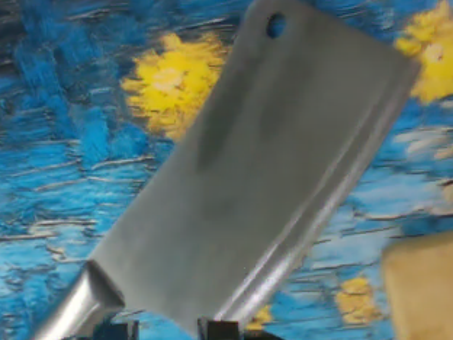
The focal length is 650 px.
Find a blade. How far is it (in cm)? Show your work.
Position in the image: (211, 237)
Edge pixels: (162, 314), (347, 26)
Size in the image = sqrt((347 - 162)^2 + (314 - 26)^2) = 342 px
Real size: about 16.4 cm
Depth = focal length * real size / size in the image = 650 * 16.4 / 342 = 31.2 cm
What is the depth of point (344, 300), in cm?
31.9
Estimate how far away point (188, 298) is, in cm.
31.8
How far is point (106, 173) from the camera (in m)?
0.32
